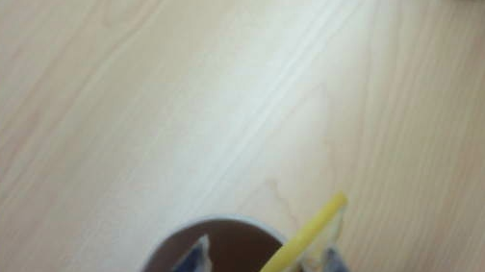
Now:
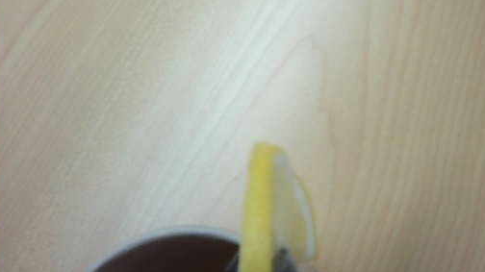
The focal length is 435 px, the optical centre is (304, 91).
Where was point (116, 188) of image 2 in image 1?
[164, 192]
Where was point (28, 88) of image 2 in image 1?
[102, 109]
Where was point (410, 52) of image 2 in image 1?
[398, 103]
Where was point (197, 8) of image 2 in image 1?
[237, 56]
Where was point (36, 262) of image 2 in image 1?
[98, 245]
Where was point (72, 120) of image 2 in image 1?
[134, 137]
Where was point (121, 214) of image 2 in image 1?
[167, 212]
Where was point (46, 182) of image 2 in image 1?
[111, 183]
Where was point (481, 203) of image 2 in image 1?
[443, 225]
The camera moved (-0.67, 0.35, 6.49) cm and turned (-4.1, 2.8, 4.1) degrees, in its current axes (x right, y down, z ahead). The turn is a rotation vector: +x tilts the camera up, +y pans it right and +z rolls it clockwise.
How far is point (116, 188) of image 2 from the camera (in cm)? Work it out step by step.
Match in image 1: (164, 192)
Lens distortion: small
With the camera's turn undone = (164, 192) rotated by (4.1, -2.8, -4.1) degrees = (149, 172)
Shift in x = 149 − 116 = 33 px
Pixels from centre = 149 − 304 = -155 px
Depth = (focal length × move right − pixels from centre × move ahead) ÷ shift = (435 × (-0.67) − (-155) × 6.49) ÷ 33 = (-291.45 − (-1005.95)) ÷ 33 = 714.5 ÷ 33 = 21.7 cm
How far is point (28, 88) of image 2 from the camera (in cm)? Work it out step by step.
Match in image 1: (102, 109)
Lens distortion: small
With the camera's turn undone = (102, 109) rotated by (4.1, -2.8, -4.1) degrees = (77, 93)
Shift in x = 77 − 28 = 49 px
Pixels from centre = 77 − 304 = -227 px
Depth = (focal length × move right − pixels from centre × move ahead) ÷ shift = (435 × (-0.67) − (-227) × 6.49) ÷ 49 = (-291.45 − (-1473.23)) ÷ 49 = 1181.78 ÷ 49 = 24.1 cm
